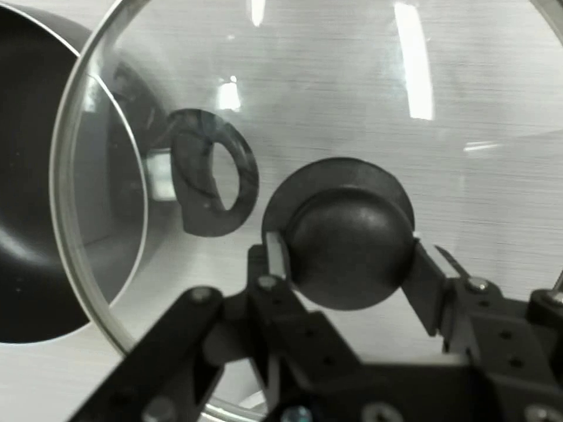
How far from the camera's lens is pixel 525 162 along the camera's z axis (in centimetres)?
33.1

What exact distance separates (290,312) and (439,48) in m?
0.269

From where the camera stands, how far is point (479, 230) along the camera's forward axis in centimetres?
35.0

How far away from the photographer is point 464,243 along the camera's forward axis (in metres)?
0.355

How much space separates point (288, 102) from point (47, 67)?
20.2cm

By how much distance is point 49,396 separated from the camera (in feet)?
1.513

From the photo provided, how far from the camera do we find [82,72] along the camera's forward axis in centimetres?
17.8

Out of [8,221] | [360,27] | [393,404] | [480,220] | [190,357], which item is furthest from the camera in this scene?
[8,221]

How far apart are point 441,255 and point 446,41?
0.215 m

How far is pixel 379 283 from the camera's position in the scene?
0.147m

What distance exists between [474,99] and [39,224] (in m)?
0.385

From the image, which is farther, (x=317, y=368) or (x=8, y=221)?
(x=8, y=221)

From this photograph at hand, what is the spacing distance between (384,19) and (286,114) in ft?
0.316

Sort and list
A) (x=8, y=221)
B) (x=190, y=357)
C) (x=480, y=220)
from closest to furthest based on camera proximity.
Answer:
(x=190, y=357) → (x=480, y=220) → (x=8, y=221)

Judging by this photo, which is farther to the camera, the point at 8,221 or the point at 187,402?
the point at 8,221

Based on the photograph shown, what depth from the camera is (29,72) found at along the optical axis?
353 mm

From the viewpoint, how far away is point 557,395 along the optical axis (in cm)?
7.9

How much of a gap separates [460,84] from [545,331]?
0.244m

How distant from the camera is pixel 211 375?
116 millimetres

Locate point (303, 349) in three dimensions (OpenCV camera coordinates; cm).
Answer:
(0.5, 3.0, 9.2)

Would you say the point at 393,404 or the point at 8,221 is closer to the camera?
the point at 393,404

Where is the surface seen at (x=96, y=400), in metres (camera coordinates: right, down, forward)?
(-0.036, 0.037, 0.081)

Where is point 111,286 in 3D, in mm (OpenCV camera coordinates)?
(-83, 37, 206)
